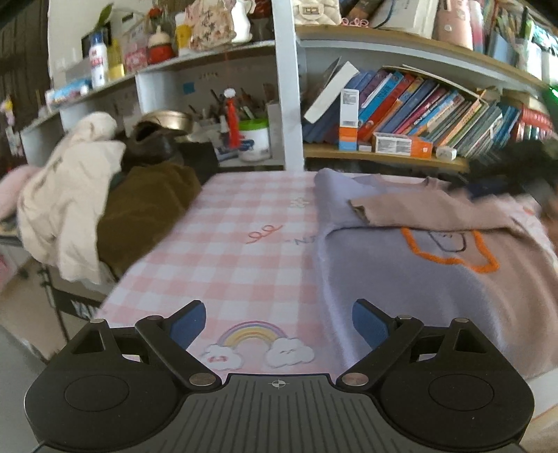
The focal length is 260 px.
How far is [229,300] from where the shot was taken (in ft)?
0.88

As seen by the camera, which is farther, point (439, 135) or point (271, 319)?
point (439, 135)

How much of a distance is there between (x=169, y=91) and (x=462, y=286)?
896 millimetres

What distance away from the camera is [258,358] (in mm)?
209

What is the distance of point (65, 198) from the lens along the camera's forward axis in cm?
35.4

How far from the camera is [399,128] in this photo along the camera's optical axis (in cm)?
54.6

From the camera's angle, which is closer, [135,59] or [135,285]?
[135,285]

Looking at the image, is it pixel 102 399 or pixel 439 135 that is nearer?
pixel 102 399

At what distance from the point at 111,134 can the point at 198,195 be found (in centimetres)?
31.0

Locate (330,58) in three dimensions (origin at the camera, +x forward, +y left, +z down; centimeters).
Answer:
(63.1, -14.9, -54.1)

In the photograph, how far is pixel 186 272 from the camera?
12.14 inches

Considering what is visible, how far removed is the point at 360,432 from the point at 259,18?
71.4 centimetres

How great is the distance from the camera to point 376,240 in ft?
1.06

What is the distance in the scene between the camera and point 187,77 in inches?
28.67

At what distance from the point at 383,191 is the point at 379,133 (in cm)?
21.1

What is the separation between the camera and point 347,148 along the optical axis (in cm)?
55.0

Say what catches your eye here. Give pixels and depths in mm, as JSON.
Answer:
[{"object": "pink checked tablecloth", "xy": [243, 251], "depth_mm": 337}]

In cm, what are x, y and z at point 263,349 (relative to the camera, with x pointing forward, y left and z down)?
(21.7, 1.5, 9.9)
